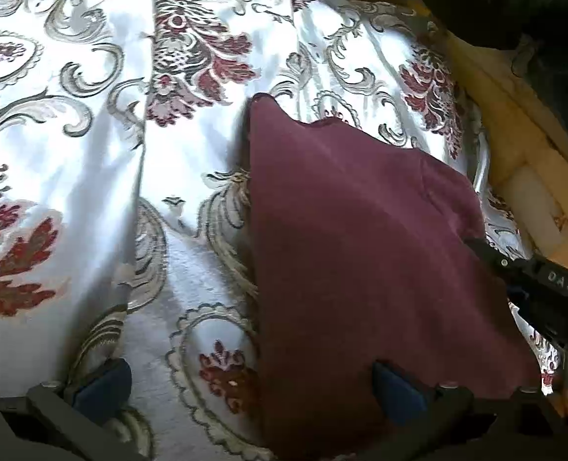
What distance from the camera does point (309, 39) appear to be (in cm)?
41.3

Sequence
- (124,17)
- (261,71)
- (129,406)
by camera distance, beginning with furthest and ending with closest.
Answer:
(261,71)
(124,17)
(129,406)

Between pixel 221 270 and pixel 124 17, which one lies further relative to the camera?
pixel 124 17

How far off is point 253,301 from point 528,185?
0.497 m

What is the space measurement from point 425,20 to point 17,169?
589 millimetres

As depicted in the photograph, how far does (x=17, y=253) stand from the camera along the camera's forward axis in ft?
0.431

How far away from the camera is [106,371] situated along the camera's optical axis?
10.9 cm

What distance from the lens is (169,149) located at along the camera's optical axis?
0.794ft

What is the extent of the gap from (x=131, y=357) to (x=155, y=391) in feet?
0.060

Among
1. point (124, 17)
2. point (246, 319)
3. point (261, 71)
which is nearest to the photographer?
point (246, 319)

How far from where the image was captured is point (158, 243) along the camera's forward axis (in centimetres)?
18.9

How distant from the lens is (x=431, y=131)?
43.9 cm

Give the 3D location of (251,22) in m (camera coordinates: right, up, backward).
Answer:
(-0.030, 0.236, -0.368)

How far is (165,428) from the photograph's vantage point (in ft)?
0.431

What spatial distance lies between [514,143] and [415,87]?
0.199 meters

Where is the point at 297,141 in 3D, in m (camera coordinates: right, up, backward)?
(0.011, 0.066, -0.270)

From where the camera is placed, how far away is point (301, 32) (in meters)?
0.414

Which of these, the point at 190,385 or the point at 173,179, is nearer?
the point at 190,385

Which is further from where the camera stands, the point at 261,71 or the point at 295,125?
the point at 261,71

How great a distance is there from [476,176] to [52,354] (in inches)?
19.47

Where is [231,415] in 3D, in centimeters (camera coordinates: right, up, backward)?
(-2.3, -8.4, -15.2)

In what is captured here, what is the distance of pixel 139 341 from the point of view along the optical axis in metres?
0.150

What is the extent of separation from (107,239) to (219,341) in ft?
0.241
